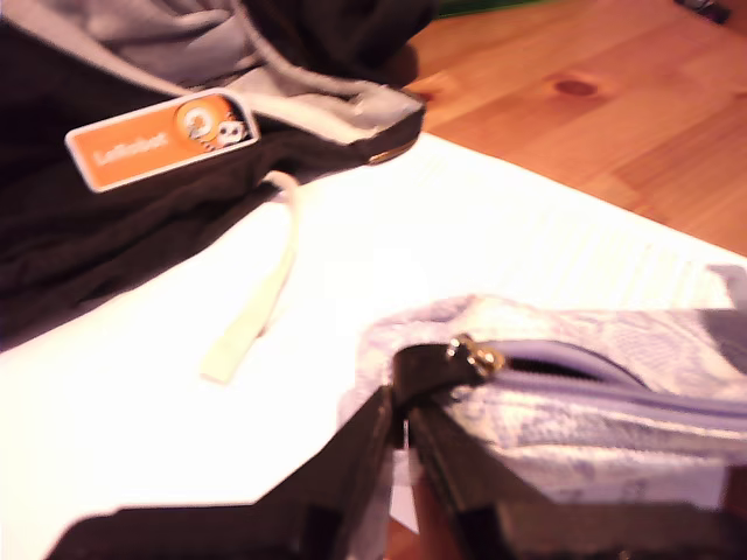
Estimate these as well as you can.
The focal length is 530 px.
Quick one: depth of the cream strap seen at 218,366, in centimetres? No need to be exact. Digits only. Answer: 24
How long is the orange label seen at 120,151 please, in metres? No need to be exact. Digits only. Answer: 0.10
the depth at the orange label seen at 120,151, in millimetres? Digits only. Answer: 303
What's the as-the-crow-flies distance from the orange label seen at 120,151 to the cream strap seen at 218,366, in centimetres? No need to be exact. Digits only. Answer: 15
